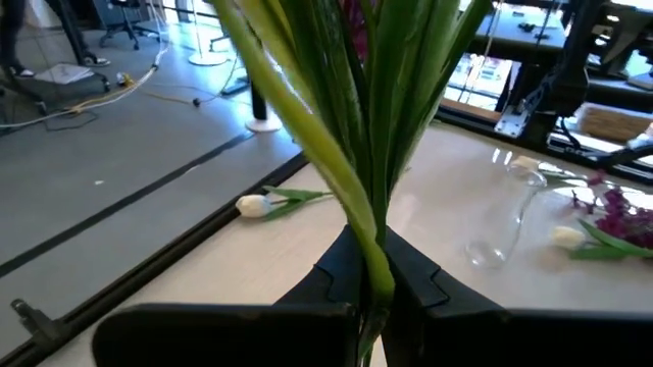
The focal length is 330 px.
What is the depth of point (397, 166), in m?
0.088
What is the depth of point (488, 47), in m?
0.916
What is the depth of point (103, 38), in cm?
326.0
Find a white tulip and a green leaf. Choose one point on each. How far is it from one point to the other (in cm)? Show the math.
White tulip: at (252, 204), depth: about 47.9 cm
Green leaf: at (604, 253), depth: about 46.9 cm
Offset in the image plane: about 51.1 cm
Depth offset = 47.9 - 46.9 = 1.0 cm
Distance = sqrt(offset in the image plane^2 + depth offset^2) = sqrt(51.1^2 + 1.0^2) = 51.1 cm
